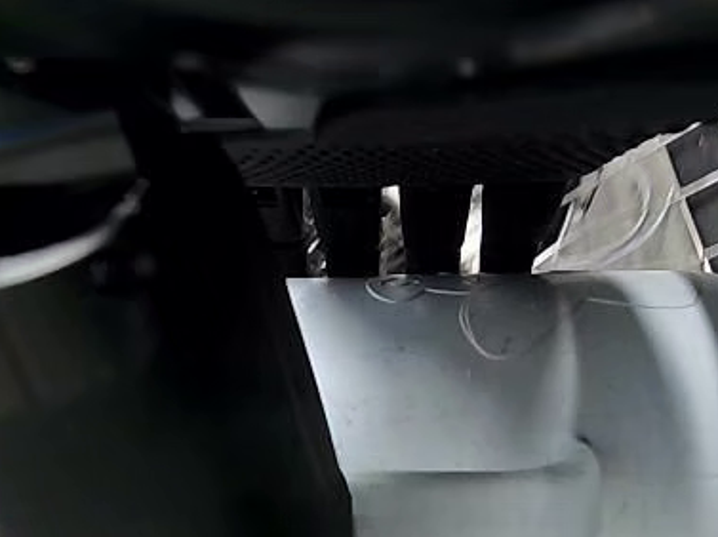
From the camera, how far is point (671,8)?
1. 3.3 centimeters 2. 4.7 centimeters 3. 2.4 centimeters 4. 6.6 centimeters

2

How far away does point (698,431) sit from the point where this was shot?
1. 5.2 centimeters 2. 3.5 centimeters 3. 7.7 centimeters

3

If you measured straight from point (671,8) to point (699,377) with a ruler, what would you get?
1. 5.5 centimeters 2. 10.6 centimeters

1

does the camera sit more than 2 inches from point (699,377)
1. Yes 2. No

1

